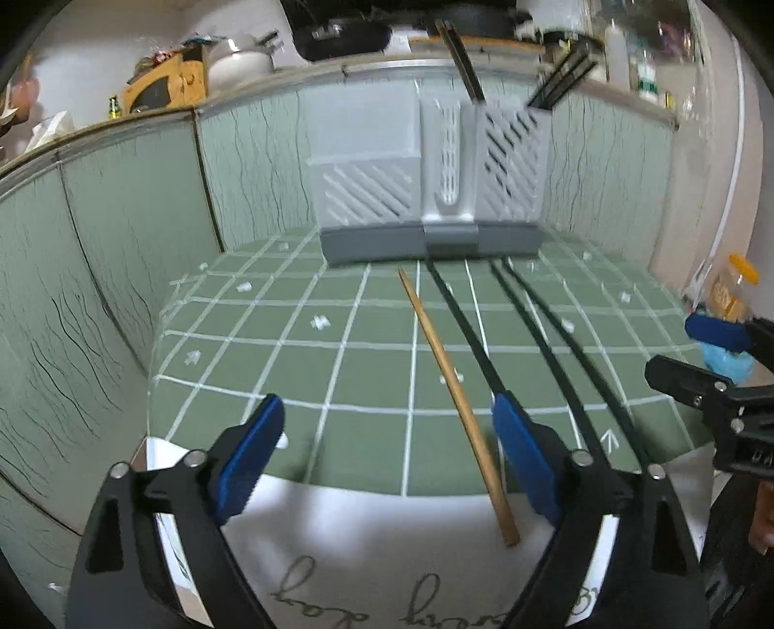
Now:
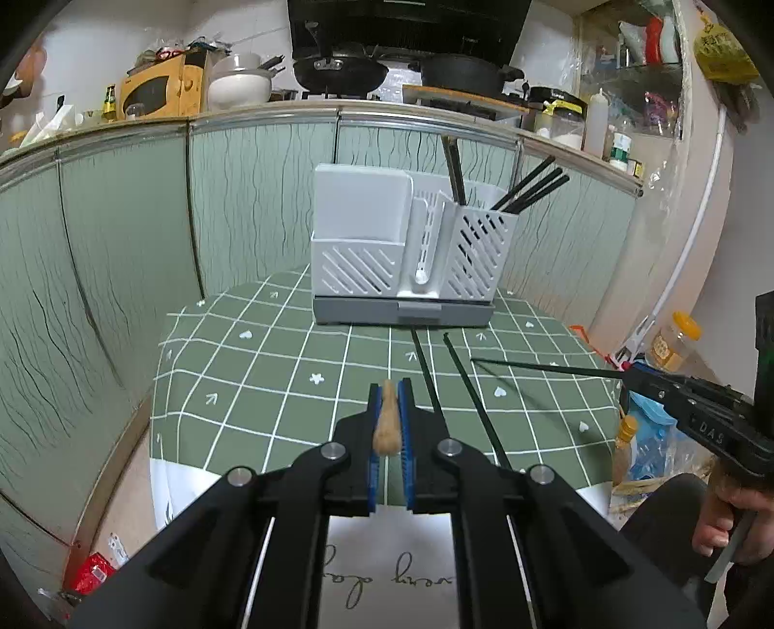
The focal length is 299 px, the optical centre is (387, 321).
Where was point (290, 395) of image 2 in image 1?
[284, 344]
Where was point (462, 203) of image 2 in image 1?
[481, 99]
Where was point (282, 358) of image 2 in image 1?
[281, 306]
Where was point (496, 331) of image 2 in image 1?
[549, 260]
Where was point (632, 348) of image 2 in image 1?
[693, 296]
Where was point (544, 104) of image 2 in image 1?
[560, 45]
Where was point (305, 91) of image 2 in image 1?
[309, 63]
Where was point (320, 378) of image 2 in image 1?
[325, 322]
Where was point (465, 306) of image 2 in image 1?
[507, 230]
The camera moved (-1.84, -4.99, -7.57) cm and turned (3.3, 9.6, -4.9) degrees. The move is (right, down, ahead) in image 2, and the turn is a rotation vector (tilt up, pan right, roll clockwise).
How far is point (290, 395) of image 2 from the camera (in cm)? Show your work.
Match in image 1: (284, 344)
Lens distortion: small
Without the rotation = (284, 344) rotated by (-3.3, -9.6, 4.9) degrees = (221, 352)
Disparity in x = 221 - 290 = -69 px
Pixels from centre = 221 - 387 = -166 px
Depth = (focal length × move right - pixels from centre × move ahead) / disparity = (299 × (-1.84) - (-166) × (-7.57)) / (-69) = (-550.16 - 1256.62) / (-69) = -1806.78 / (-69) = 26.2 cm
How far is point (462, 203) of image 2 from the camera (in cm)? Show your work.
Match in image 1: (481, 99)
Lens distortion: too large to triangulate
Depth by eye ≈ 30.6 cm
